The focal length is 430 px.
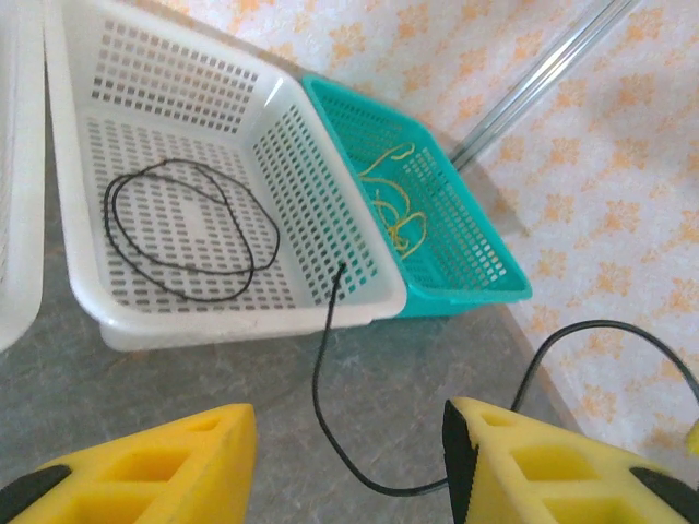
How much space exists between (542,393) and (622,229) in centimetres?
27.2

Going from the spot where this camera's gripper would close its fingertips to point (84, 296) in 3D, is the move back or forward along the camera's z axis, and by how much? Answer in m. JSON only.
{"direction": "forward", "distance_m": 0.124}

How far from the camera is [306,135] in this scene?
49.1cm

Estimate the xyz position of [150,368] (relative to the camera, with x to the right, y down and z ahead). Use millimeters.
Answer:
(-147, 80, 323)

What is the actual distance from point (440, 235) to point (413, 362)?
232 millimetres

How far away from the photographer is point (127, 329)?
222 millimetres

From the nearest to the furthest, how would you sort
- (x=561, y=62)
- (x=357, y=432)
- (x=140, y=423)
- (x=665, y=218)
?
(x=140, y=423) → (x=357, y=432) → (x=665, y=218) → (x=561, y=62)

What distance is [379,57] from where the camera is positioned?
60.4 cm

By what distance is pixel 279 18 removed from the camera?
0.508 metres

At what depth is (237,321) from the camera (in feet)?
0.859

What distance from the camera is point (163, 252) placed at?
383 millimetres

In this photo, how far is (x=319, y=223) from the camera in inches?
18.01

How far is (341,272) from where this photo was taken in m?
0.423

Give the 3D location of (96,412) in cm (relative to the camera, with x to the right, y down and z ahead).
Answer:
(-16.6, 10.0, 28.5)

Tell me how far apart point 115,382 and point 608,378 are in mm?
657

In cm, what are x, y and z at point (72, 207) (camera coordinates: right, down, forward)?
(-15.6, -3.2, 24.4)

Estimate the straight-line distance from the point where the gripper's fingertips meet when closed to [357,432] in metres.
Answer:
0.329

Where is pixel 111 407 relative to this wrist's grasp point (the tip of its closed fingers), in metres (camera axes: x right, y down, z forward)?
(-0.160, 0.064, 0.198)

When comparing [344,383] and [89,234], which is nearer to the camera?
[89,234]

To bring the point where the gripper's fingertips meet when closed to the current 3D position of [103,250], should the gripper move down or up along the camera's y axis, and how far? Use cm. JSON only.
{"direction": "up", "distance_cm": 4.5}

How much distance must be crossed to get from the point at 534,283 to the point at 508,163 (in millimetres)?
223

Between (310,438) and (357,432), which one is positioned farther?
(357,432)

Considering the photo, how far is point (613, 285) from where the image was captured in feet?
2.098

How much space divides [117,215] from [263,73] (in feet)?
0.805

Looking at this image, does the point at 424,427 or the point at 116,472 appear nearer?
the point at 116,472

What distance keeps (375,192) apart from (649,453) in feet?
1.781

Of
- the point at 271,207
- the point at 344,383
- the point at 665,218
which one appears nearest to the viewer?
the point at 344,383
